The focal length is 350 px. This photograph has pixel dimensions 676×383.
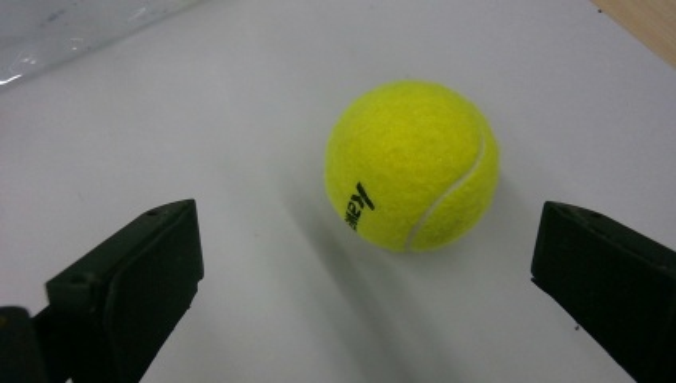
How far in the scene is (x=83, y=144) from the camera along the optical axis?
17.8cm

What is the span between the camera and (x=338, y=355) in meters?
0.146

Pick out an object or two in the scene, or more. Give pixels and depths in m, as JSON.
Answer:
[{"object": "yellow tennis ball", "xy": [412, 166], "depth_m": 0.104}]

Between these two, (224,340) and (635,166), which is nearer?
(224,340)

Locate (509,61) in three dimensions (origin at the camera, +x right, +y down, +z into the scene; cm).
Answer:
(9.6, -7.2, 19.1)

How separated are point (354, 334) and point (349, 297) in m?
0.015

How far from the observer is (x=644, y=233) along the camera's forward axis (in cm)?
16.0

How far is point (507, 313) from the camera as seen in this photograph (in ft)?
0.491

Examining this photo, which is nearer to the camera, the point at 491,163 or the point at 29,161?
the point at 491,163

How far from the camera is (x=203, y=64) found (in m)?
0.193

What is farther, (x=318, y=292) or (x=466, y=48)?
(x=466, y=48)

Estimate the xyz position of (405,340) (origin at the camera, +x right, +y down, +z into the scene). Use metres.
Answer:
(0.029, 0.064, 0.147)

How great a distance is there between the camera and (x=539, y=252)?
0.091 m

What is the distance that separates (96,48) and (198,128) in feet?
0.275

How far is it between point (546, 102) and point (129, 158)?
0.717 feet

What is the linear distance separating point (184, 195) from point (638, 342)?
0.170m

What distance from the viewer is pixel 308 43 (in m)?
0.196

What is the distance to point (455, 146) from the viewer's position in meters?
0.105
